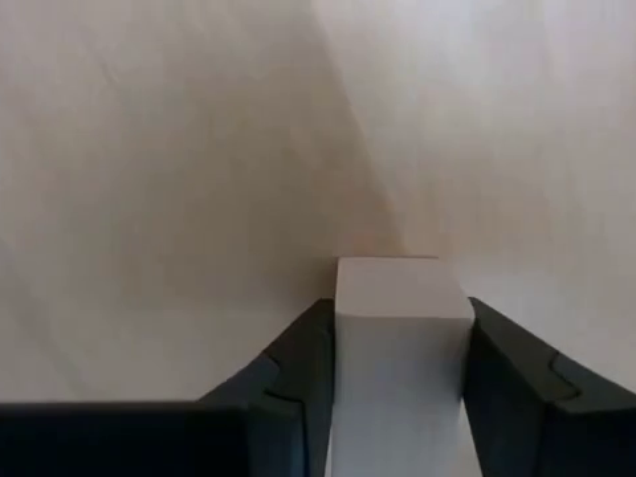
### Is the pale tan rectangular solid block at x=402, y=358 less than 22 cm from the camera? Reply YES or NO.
YES.

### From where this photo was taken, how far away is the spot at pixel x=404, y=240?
~11.1 cm.

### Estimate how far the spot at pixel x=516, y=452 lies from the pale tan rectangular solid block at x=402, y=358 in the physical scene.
~2.7 cm.

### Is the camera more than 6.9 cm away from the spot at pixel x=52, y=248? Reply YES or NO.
YES.

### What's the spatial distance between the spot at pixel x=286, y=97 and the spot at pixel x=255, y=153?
~1.5 cm.

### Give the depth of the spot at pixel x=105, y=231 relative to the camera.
~11.2 cm.

